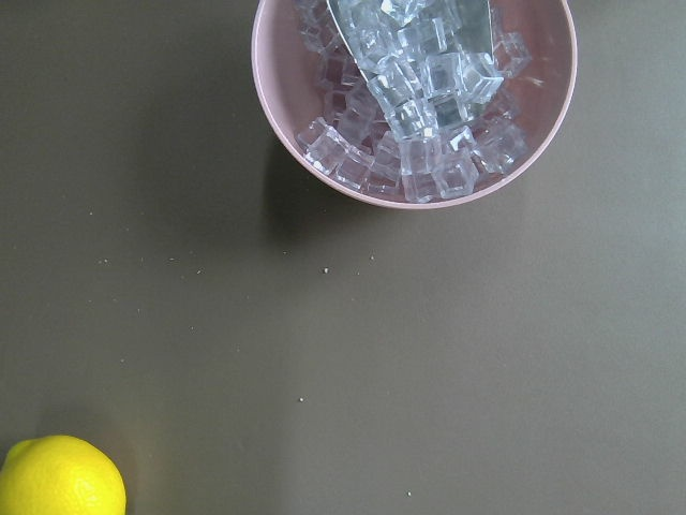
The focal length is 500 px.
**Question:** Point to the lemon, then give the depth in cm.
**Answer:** x=60, y=476, 31.1 centimeters

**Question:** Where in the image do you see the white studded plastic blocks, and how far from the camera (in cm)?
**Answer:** no white studded plastic blocks visible

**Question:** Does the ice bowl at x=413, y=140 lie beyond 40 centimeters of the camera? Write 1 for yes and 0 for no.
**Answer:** 0

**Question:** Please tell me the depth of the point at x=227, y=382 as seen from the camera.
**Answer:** 37.6 centimeters

